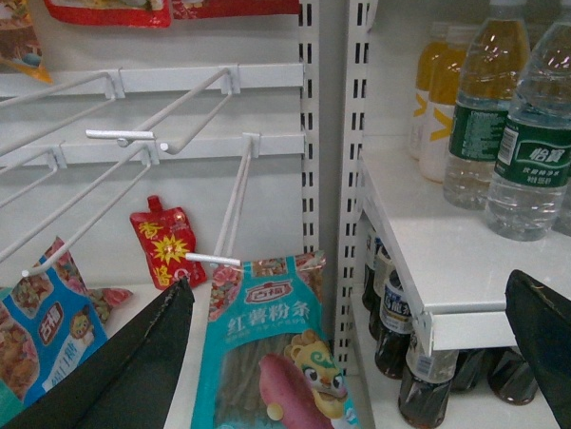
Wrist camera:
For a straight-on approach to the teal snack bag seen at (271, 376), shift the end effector 5.7 centimetres to the left and 33.5 centimetres down.
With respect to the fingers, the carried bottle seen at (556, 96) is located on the right.
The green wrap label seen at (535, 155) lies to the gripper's right.
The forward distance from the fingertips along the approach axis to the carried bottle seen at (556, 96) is 24.0 centimetres.
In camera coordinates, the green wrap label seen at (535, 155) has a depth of 33.4 centimetres.
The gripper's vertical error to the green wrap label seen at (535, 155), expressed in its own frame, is 5.7 centimetres down.
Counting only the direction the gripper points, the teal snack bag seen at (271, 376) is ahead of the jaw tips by 22.2 centimetres.
